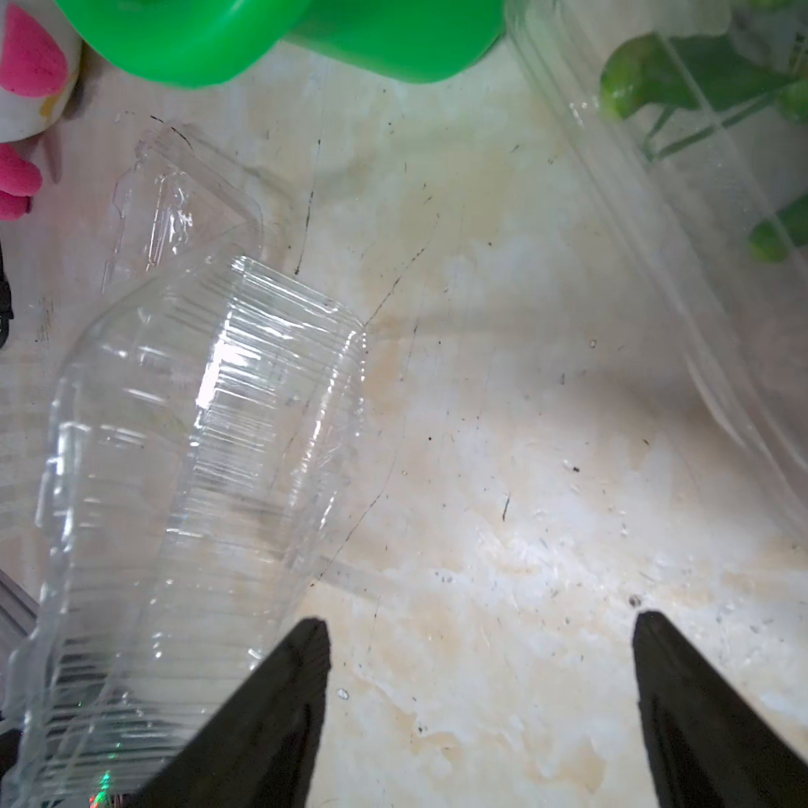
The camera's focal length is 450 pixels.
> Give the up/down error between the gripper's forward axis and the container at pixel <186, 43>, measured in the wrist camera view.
up: 10.7 cm
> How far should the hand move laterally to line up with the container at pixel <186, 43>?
left: 5.9 cm
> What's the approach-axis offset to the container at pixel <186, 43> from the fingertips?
~4.9 cm
